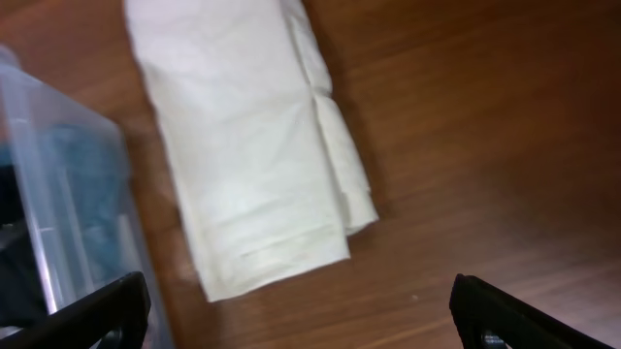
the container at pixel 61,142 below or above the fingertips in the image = above
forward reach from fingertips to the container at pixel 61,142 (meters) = 0.173
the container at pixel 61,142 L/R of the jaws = left
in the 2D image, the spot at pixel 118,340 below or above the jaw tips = below
